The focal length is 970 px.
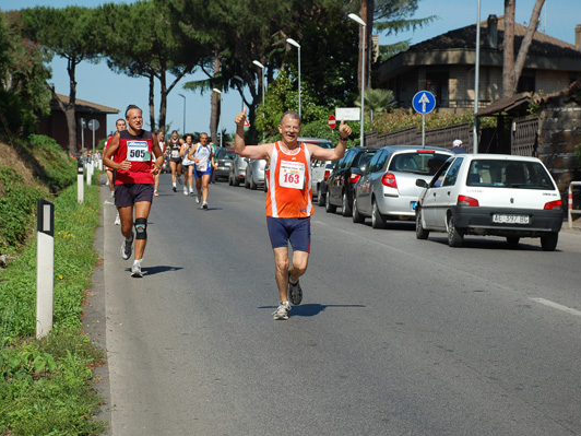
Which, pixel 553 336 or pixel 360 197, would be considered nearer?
pixel 553 336

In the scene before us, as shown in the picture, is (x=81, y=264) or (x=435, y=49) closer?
(x=81, y=264)

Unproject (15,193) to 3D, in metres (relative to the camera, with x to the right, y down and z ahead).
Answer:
(-4.92, -0.43, 17.42)

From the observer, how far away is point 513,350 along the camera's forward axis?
7.03 meters

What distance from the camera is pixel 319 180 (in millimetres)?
28910

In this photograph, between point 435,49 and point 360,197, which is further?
point 435,49

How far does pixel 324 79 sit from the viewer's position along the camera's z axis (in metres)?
56.4

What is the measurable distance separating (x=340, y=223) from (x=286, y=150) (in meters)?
11.9

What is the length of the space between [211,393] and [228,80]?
6266 centimetres

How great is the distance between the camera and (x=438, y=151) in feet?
63.2

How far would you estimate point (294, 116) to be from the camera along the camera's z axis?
8.40 meters

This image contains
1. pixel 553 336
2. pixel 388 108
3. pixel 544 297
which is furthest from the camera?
pixel 388 108

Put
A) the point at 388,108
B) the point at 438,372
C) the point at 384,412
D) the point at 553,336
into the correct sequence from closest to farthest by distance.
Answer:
the point at 384,412 < the point at 438,372 < the point at 553,336 < the point at 388,108

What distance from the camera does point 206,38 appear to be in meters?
58.6

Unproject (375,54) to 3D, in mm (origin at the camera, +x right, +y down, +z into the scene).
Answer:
(5298, -10256, 60931)

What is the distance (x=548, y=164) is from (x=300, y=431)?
67.5 ft

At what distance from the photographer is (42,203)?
683 centimetres

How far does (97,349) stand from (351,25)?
5033cm

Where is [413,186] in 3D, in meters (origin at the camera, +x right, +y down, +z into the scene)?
(2.35, -0.61, 18.65)

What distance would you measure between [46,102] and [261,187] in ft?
73.7

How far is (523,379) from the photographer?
6.10 metres

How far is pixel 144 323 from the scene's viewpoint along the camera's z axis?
26.5 feet

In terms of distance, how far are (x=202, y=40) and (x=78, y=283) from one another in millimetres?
50602
